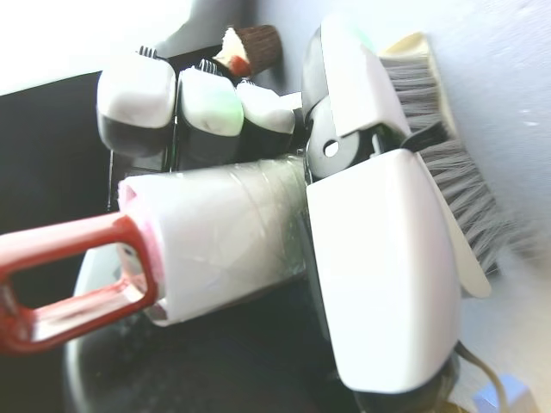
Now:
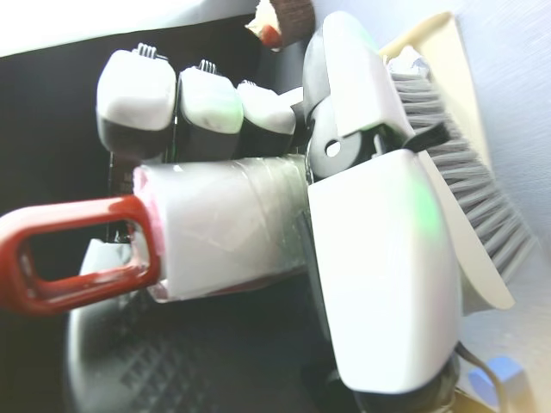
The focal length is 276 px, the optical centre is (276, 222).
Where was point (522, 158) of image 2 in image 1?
[501, 171]
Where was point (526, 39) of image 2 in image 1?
[490, 52]
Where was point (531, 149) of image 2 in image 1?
[509, 161]
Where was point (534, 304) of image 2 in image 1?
[533, 318]
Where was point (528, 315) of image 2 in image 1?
[528, 330]
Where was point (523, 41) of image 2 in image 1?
[487, 55]
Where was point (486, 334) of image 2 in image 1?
[489, 351]
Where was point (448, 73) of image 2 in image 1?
hidden
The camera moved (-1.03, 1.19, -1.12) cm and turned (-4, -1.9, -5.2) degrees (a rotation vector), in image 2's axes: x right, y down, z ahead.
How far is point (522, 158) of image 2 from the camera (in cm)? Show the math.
Match in image 1: (501, 171)
Lens distortion: too large to triangulate
Depth by eye ≈ 18.3 cm
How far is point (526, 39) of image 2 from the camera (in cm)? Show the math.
Match in image 1: (490, 52)
Lens distortion: too large to triangulate
Depth by eye ≈ 15.8 cm
